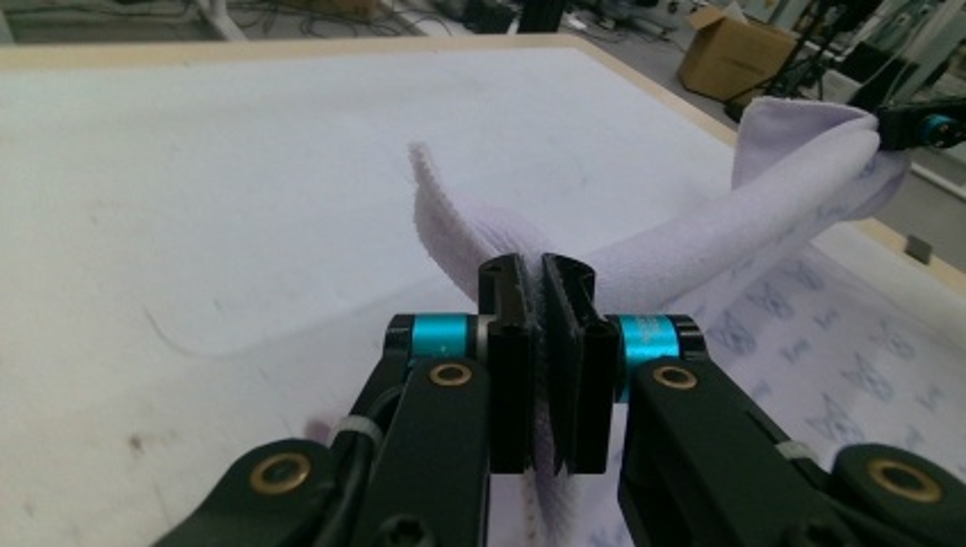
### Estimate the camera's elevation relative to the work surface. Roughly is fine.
17 centimetres.

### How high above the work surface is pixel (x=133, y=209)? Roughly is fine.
0 centimetres.

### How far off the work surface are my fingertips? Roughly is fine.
9 centimetres.

